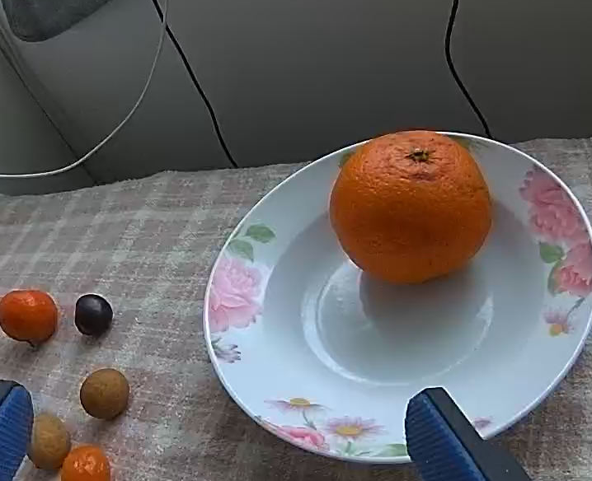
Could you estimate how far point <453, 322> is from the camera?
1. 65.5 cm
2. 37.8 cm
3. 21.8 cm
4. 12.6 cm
3. 21.8 cm
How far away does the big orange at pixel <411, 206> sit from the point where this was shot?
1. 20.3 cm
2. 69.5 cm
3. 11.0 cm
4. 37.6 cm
1. 20.3 cm
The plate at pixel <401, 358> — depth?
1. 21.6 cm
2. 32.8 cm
1. 21.6 cm
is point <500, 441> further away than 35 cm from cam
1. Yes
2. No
2. No
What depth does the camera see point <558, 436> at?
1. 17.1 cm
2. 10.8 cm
1. 17.1 cm
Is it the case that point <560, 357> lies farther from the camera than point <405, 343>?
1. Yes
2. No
2. No
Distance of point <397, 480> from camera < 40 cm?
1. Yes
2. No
1. Yes
